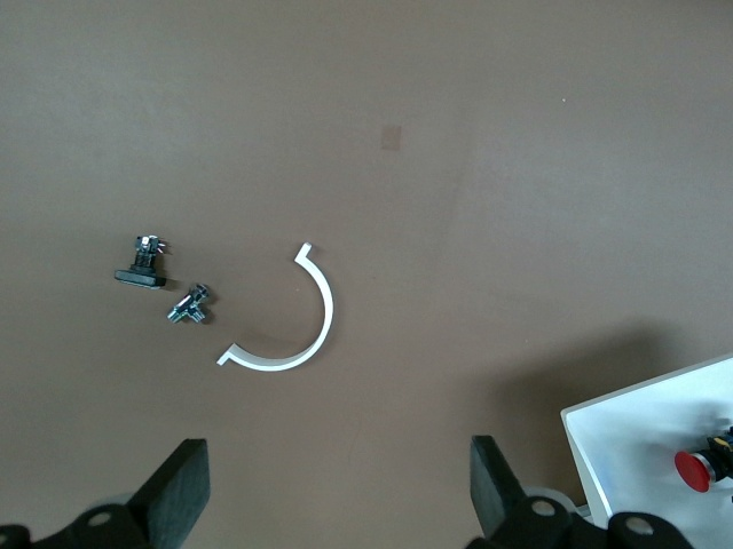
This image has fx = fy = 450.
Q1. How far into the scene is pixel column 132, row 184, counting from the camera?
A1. 55.3 centimetres

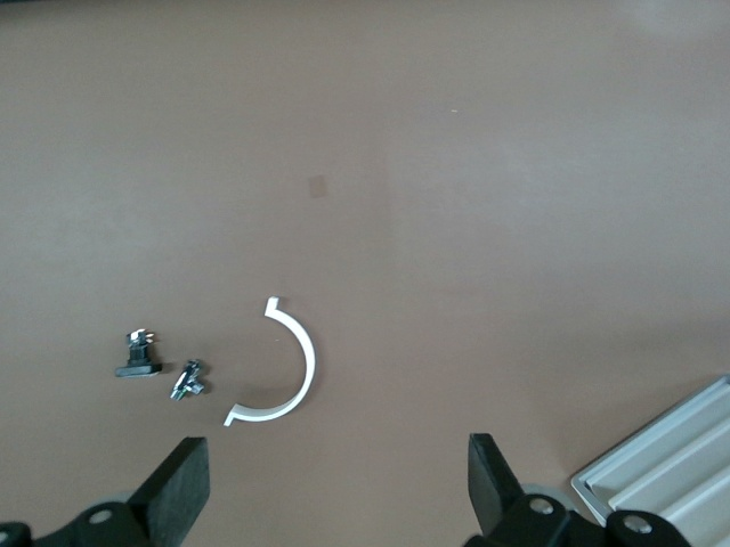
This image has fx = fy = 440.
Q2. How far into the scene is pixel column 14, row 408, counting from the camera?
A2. 63.7 centimetres

